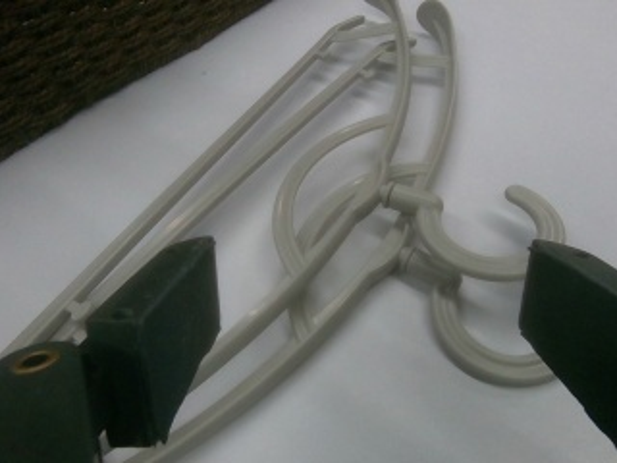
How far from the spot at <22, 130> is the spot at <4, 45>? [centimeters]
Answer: Approx. 5.4 cm
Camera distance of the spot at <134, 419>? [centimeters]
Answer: Approx. 6.9 cm
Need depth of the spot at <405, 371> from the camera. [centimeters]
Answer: Approx. 17.4 cm
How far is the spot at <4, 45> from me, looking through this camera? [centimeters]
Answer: Approx. 27.2 cm
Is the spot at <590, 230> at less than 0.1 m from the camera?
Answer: No
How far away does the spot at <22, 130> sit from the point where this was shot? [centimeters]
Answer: Approx. 29.8 cm
